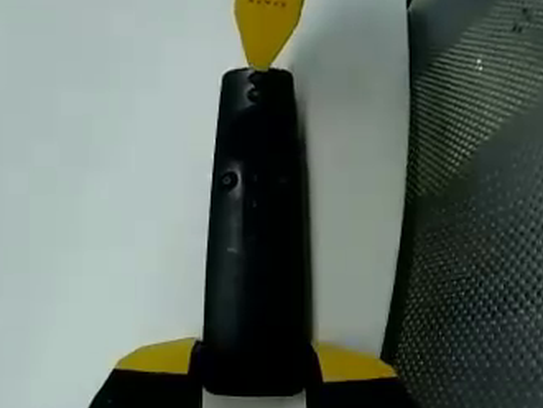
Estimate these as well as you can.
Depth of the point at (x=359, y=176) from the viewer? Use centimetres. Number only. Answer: 16.0
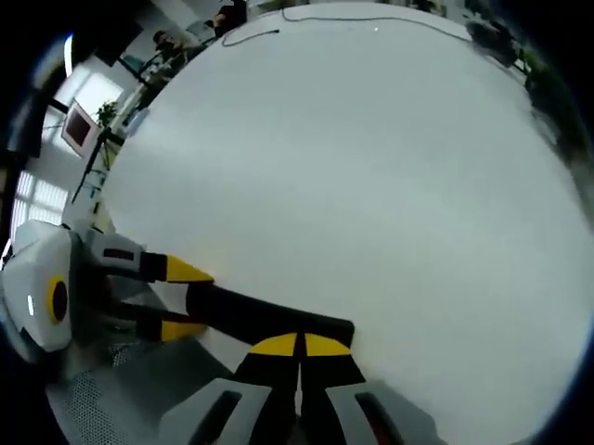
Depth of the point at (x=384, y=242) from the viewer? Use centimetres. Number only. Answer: 13.6
